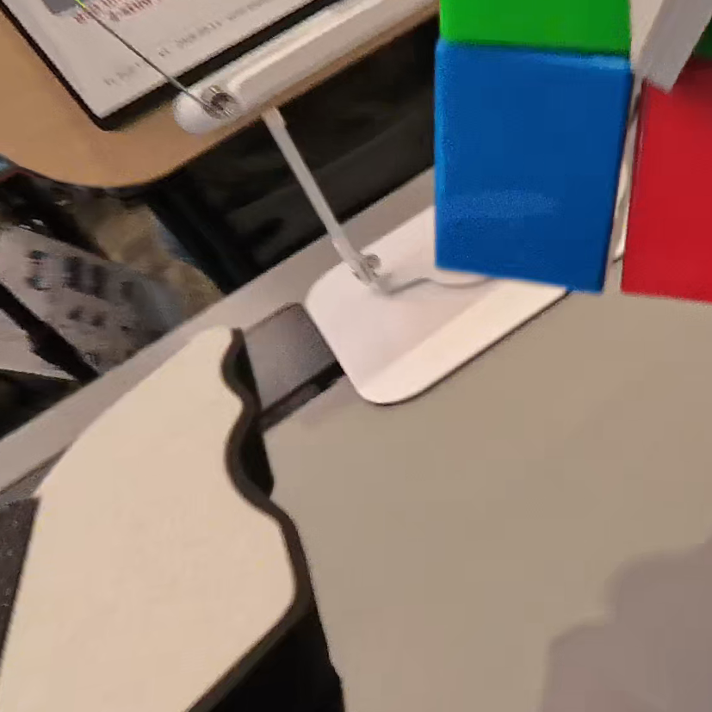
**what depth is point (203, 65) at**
0.304 metres

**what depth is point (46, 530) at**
0.090 metres

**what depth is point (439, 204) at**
0.121 metres

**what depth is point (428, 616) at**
0.262 metres

